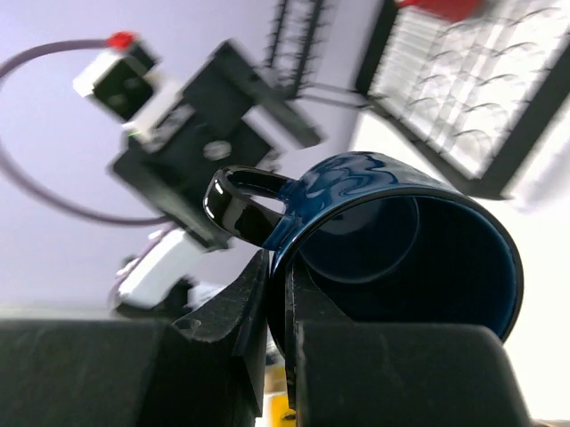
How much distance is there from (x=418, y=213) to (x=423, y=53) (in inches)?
19.01

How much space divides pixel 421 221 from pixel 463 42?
16.51 inches

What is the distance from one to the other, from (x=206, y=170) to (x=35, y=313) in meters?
0.839

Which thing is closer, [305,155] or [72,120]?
[72,120]

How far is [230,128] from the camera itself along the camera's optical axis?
0.288 m

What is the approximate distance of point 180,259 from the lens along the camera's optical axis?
1.537ft

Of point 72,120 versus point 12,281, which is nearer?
point 72,120

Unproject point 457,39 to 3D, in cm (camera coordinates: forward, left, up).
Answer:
(49.6, -23.7, 24.6)

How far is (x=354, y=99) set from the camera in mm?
814

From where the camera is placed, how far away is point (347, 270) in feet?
0.650

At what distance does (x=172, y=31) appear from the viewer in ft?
2.202

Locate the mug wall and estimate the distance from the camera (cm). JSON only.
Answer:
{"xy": [401, 241], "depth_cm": 19.4}

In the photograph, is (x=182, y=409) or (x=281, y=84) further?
(x=281, y=84)

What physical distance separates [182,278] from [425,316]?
481mm

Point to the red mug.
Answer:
(441,8)

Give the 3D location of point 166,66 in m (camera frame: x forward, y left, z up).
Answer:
(0.696, 0.253, 0.291)

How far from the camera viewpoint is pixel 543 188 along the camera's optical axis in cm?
38.0

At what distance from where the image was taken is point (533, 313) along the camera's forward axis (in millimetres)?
377

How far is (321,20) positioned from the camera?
0.427 m
